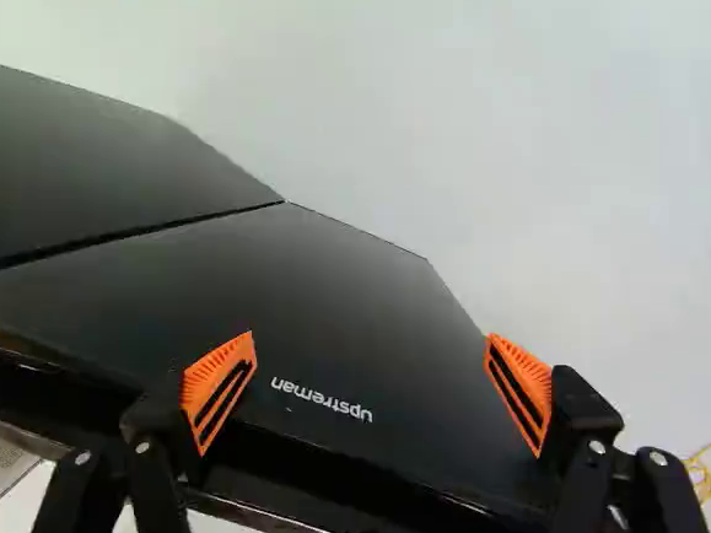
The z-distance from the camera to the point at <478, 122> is 822 mm.
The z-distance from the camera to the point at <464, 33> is 770 mm.
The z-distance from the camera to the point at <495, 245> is 901 mm.
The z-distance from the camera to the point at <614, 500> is 99 mm.
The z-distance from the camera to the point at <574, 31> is 753 mm.
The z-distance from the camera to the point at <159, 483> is 93 mm.
